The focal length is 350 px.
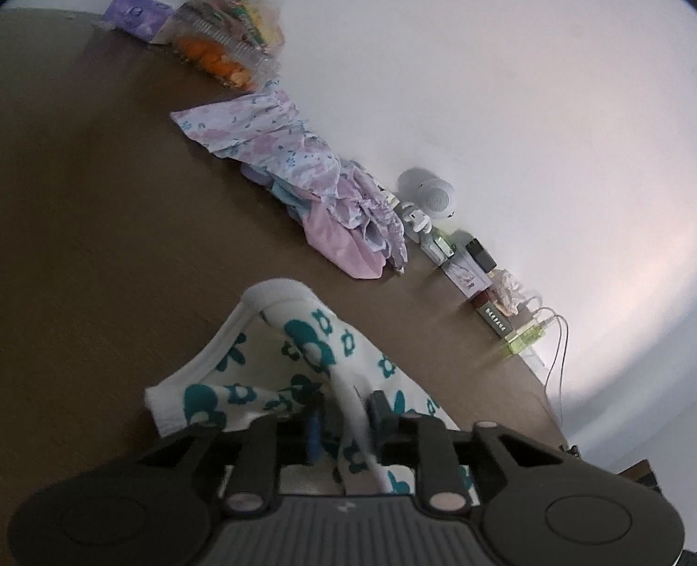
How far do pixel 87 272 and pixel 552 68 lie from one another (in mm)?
823

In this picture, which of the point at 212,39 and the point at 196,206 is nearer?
the point at 196,206

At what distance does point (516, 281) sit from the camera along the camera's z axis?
74.5cm

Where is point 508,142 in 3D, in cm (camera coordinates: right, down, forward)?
(33.2, -30.2, 62.5)

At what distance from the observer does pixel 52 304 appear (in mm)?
105

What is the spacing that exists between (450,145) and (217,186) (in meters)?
0.54

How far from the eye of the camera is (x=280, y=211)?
319 millimetres

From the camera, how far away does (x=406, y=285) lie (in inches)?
17.52

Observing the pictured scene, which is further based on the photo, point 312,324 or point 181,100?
point 181,100

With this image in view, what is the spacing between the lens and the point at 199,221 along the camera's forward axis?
219 millimetres

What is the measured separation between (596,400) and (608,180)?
0.68 meters

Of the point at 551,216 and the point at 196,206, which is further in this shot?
the point at 551,216

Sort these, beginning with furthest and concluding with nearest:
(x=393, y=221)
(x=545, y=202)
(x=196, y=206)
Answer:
(x=545, y=202) → (x=393, y=221) → (x=196, y=206)

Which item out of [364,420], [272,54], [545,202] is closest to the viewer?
[364,420]

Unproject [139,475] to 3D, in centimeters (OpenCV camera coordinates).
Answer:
(-4.6, 4.0, 5.6)

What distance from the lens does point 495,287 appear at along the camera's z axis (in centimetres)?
71.0

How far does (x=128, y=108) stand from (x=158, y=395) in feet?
0.93

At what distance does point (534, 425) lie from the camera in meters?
0.48

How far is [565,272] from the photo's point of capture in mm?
713

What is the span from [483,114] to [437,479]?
0.72m

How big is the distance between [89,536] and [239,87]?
696mm

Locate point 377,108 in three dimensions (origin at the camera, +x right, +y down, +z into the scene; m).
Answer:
(0.058, -0.361, 0.642)

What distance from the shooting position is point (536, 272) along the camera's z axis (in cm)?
72.7
